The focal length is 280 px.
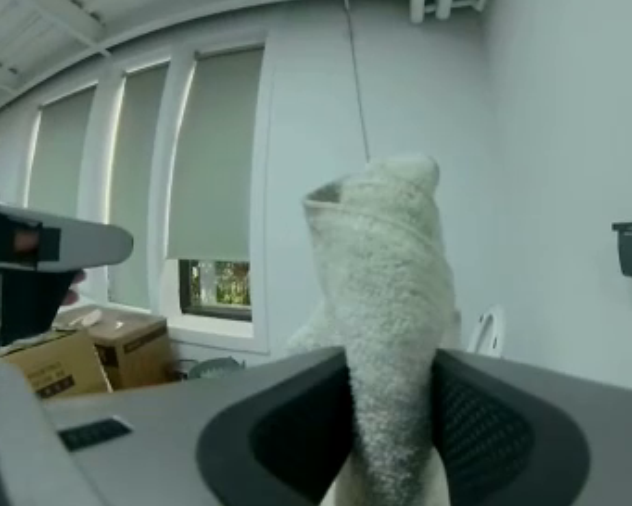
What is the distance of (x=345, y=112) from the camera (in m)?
1.65

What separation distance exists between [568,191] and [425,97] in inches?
44.13

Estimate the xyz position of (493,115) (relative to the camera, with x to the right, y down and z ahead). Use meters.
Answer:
(1.099, -0.855, 1.359)

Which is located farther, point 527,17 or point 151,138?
point 151,138

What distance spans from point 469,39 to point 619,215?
5.373ft

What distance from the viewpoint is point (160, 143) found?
78.41 inches

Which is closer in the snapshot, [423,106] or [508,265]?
[508,265]

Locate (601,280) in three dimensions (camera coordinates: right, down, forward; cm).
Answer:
(89.1, 14.0, 60.2)

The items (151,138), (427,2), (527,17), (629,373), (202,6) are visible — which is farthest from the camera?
(151,138)

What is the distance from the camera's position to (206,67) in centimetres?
198.3

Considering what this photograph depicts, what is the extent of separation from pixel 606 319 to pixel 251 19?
9.126 ft

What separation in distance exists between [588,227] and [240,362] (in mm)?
2086

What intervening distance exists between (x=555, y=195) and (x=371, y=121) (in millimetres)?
1178

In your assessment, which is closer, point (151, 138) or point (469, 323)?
point (469, 323)

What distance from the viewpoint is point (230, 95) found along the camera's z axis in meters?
1.92

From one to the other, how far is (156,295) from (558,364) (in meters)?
2.49

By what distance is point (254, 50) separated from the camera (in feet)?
6.10

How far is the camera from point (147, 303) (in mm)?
2122

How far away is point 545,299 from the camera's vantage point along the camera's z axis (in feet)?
3.16

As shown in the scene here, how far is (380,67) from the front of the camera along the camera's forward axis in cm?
154.9

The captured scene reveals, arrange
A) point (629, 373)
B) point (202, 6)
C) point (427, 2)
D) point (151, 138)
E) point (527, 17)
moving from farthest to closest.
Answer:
point (151, 138), point (202, 6), point (427, 2), point (527, 17), point (629, 373)

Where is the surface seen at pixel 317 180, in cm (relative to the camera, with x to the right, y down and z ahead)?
(0.2, -45.4, 173.8)

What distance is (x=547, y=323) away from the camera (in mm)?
950
